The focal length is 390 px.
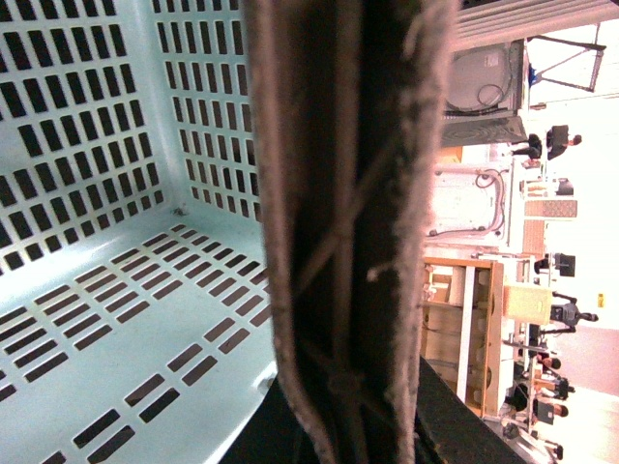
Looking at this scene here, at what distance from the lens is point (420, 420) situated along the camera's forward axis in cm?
6.1

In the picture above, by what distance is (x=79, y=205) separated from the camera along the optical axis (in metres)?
0.156

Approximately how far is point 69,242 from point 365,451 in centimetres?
14.6

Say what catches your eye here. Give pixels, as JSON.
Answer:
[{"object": "brown ribbed bar", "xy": [353, 222]}]

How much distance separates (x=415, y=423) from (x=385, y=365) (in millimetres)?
12

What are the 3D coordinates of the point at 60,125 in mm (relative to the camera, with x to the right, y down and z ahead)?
(-92, -41, 141)

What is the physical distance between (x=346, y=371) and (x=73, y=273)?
14.4 centimetres

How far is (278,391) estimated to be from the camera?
0.066 meters

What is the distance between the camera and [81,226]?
0.521 ft

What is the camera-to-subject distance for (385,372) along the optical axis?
5.8cm

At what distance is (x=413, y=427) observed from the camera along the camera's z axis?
61 mm

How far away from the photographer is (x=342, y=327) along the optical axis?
61 millimetres

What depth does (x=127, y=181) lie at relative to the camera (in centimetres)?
16.9

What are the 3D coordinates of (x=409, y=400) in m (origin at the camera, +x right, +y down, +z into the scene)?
(0.016, 0.027, 0.062)

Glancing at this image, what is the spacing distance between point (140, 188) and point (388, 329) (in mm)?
153
